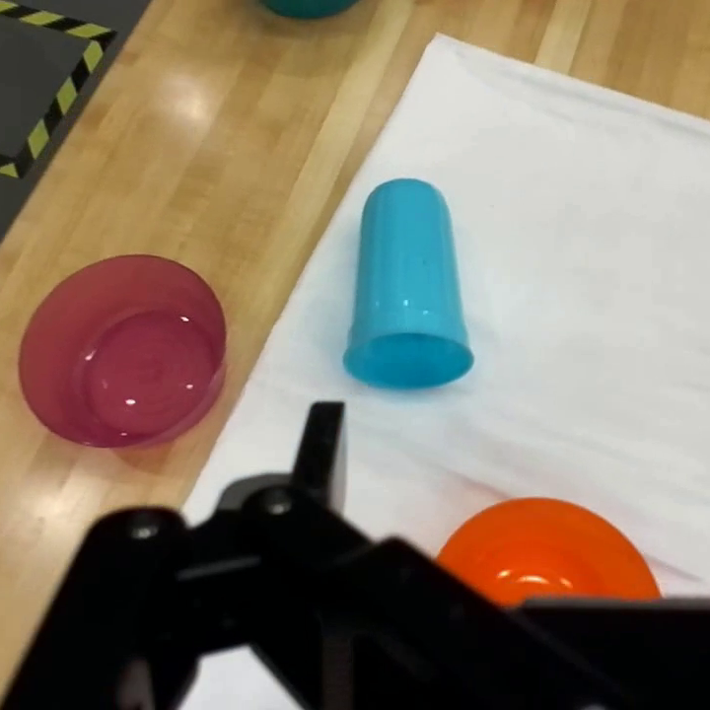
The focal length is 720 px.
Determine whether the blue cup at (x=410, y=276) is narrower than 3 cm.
No.

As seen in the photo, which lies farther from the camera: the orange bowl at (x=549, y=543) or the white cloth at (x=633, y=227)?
white cloth

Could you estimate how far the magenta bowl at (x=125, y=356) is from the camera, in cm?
48.3

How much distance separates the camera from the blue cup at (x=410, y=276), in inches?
16.4

